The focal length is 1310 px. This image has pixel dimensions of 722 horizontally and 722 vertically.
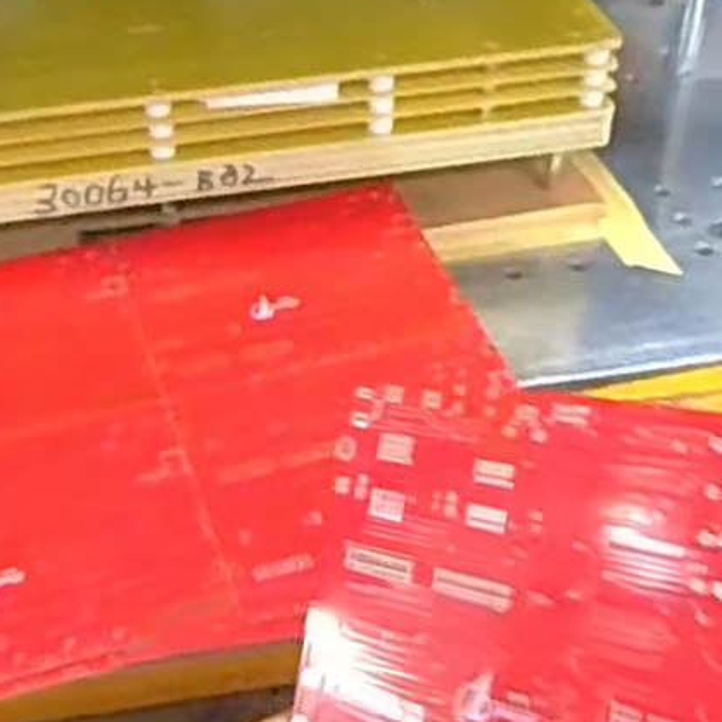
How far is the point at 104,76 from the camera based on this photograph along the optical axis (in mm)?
543

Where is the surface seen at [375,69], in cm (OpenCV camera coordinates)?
(0.6, -12.1, 54.7)

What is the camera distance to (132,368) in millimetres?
506

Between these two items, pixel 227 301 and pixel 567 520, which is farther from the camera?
pixel 227 301

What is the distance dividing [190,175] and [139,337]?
0.077m

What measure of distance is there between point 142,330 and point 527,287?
0.170m

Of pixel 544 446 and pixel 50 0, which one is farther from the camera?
pixel 50 0

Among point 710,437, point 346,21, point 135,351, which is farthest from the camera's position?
point 346,21

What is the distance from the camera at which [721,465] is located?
0.810 feet

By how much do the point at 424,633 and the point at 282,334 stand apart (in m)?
0.251

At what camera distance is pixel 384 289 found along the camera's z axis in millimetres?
544

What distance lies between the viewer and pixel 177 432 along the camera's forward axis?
0.482 meters

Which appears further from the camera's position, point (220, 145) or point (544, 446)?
point (220, 145)

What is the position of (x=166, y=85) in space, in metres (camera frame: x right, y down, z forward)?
(-0.079, -0.113, 0.531)

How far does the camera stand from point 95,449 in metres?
0.475

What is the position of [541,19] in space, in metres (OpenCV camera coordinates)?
(0.078, -0.148, 0.574)

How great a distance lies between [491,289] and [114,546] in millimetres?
214

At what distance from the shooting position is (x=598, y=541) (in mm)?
262

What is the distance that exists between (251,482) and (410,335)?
98mm

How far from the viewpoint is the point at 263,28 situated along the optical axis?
0.570m

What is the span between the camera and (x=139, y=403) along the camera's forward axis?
492 mm

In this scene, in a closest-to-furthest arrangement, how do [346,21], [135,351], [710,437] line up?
[710,437] → [135,351] → [346,21]

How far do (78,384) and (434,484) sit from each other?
244 mm
